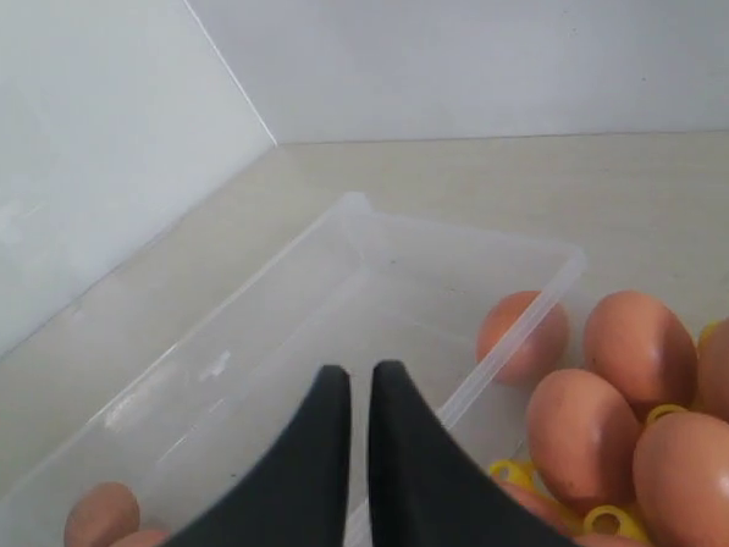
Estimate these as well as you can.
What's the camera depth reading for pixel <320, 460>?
The depth is 8 centimetres.
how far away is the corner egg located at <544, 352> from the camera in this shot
It's roughly 33 centimetres from the lens.
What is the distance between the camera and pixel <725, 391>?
Roughly 21 centimetres from the viewpoint.
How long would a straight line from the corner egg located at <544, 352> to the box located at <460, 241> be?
My estimate is 10 centimetres.
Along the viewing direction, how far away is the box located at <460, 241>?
Roughly 39 centimetres.
